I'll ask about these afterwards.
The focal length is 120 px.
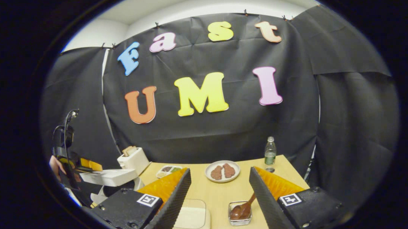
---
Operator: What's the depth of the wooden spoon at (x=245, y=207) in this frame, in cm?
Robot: The z-distance from the camera to the wooden spoon at (x=245, y=207) is 25.3 centimetres.
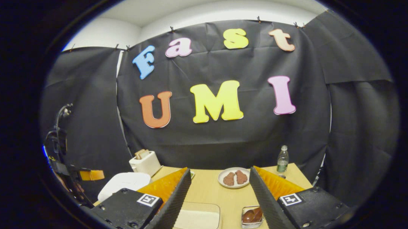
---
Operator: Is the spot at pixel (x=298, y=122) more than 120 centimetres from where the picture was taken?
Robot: no
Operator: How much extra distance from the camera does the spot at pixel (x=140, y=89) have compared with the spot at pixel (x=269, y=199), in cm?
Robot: The spot at pixel (x=140, y=89) is more remote from the camera than the spot at pixel (x=269, y=199) by 85.3 centimetres.
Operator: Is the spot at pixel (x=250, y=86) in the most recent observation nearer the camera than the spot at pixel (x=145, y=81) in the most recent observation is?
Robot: yes
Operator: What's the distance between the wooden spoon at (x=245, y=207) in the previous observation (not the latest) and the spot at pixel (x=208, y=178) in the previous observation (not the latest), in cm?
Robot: The Euclidean distance from the wooden spoon at (x=245, y=207) in the previous observation (not the latest) to the spot at pixel (x=208, y=178) in the previous observation (not the latest) measures 35.3 centimetres.
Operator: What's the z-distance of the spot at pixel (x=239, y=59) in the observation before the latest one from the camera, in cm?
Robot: Relative to the camera, the spot at pixel (x=239, y=59) in the observation before the latest one sits at a depth of 75.6 centimetres.
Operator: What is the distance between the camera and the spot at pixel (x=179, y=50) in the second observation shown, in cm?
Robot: The estimated depth of the spot at pixel (x=179, y=50) in the second observation shown from the camera is 86.3 centimetres.
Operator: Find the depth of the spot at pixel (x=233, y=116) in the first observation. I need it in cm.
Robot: Along the camera's viewing axis, the spot at pixel (x=233, y=116) in the first observation is 78.0 centimetres out.
